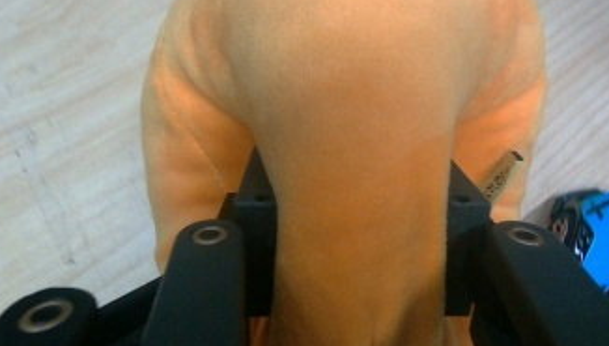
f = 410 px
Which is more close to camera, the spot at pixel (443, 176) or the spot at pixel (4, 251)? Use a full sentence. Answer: Between the spot at pixel (4, 251) and the spot at pixel (443, 176), the nearer to the camera turns out to be the spot at pixel (443, 176).
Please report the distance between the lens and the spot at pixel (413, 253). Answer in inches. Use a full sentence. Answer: Along the camera's viewing axis, the spot at pixel (413, 253) is 2.9 inches out.
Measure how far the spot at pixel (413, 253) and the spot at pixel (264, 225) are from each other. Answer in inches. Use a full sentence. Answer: Between the spot at pixel (413, 253) and the spot at pixel (264, 225), the distance is 1.1 inches.
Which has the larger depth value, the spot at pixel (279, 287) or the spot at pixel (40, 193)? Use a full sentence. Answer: Of the spot at pixel (279, 287) and the spot at pixel (40, 193), the one sitting further away is the spot at pixel (40, 193).
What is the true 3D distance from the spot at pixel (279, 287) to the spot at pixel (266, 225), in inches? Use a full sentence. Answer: A string stretched from the spot at pixel (279, 287) to the spot at pixel (266, 225) would measure 0.5 inches.
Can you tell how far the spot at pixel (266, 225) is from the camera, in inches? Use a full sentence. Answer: The camera is separated from the spot at pixel (266, 225) by 3.2 inches.
